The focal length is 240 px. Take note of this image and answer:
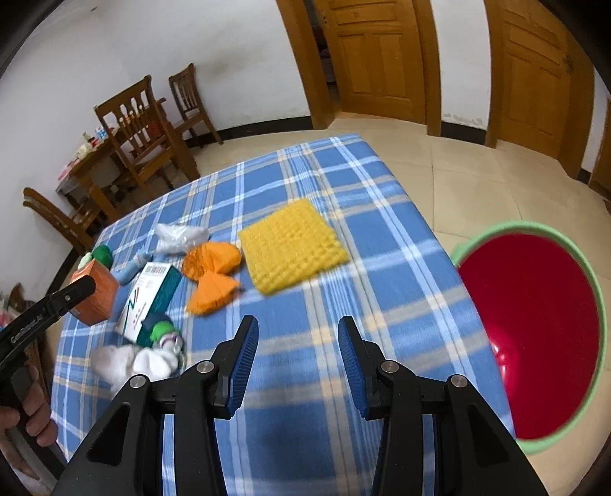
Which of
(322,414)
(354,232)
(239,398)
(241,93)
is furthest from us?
(241,93)

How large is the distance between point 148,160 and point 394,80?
183.5 cm

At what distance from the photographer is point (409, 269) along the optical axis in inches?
6.60

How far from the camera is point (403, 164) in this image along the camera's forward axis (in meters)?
1.166

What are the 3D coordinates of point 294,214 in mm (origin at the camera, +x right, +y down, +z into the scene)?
(-5, -42, 212)

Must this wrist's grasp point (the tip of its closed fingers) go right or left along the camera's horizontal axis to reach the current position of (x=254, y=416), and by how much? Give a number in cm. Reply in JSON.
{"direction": "left", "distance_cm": 3.2}

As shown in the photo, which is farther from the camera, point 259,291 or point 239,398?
point 259,291

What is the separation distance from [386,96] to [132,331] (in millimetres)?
2050

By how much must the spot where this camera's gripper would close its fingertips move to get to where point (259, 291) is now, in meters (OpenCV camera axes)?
(-0.033, -0.013, 0.052)

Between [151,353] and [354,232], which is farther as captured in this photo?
[354,232]

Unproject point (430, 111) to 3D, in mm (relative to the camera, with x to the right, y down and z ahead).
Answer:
(886, -1015, 1188)

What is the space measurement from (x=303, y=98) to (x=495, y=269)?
1803 millimetres

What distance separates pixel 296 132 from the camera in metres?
1.755

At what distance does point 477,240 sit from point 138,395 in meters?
0.293

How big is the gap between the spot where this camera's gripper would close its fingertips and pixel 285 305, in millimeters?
50

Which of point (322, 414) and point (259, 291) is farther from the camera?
point (259, 291)

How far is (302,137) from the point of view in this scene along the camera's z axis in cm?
164.8

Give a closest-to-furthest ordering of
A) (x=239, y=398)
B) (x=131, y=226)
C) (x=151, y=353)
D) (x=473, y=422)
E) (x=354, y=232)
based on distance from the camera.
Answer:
(x=473, y=422) < (x=239, y=398) < (x=151, y=353) < (x=354, y=232) < (x=131, y=226)

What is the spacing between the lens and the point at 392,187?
22.9cm

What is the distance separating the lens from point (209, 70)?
143.0 centimetres

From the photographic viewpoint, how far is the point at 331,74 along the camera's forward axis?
5.441 ft

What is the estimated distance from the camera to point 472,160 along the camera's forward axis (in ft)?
3.501

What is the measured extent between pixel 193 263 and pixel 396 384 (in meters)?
0.193

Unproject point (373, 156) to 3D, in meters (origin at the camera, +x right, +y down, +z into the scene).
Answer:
(0.095, -0.136, 0.275)

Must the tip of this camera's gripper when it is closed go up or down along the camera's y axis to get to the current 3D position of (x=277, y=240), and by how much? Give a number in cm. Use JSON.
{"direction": "up", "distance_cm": 5.4}

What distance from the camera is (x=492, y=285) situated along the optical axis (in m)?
0.256

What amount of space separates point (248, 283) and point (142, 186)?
1.372 m
